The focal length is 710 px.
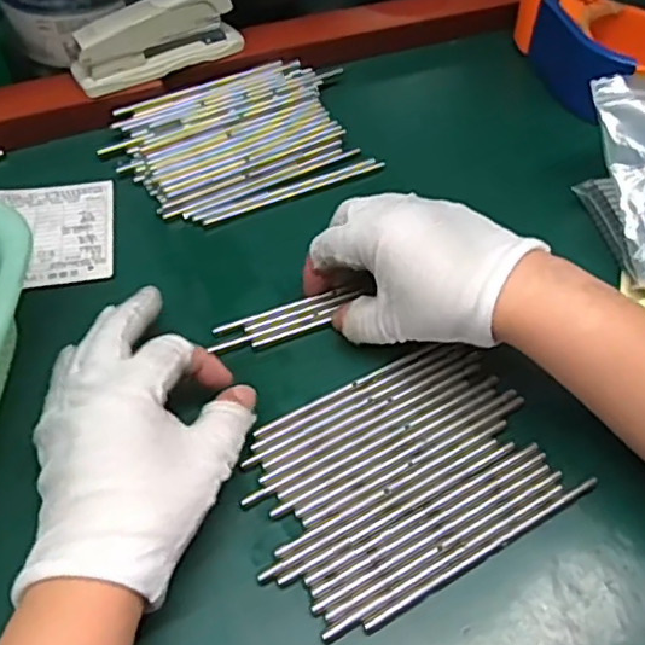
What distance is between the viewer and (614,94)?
436 millimetres

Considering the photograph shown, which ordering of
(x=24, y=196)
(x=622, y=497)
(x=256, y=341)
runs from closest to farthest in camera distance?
(x=622, y=497) < (x=256, y=341) < (x=24, y=196)

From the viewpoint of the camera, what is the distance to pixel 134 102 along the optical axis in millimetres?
513

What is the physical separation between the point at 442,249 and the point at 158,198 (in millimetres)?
212

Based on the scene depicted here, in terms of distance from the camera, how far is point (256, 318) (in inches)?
16.61

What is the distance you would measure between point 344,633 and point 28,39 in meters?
0.444

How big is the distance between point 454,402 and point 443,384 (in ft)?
0.042

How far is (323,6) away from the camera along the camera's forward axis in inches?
26.13

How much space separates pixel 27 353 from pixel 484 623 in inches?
10.68

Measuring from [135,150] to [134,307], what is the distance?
16.4cm

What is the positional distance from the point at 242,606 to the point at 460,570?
0.100 meters

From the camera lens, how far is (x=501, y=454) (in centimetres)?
36.8

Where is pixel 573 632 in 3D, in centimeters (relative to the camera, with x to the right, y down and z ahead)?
(11.2, 13.8, 32.3)

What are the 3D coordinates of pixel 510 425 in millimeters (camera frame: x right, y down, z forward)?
(101, 55, 381)

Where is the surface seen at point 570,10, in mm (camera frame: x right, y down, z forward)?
(193, -243, 524)

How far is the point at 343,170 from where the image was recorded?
19.64 inches

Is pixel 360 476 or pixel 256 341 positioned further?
pixel 256 341

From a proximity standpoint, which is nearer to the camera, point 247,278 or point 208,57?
point 247,278

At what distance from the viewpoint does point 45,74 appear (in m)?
0.540

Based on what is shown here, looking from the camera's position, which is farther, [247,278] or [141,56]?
[141,56]

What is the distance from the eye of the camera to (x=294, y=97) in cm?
52.1

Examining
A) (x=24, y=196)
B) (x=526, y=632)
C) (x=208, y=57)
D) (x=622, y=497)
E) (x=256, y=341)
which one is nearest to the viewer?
(x=526, y=632)

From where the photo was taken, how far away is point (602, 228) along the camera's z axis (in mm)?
461
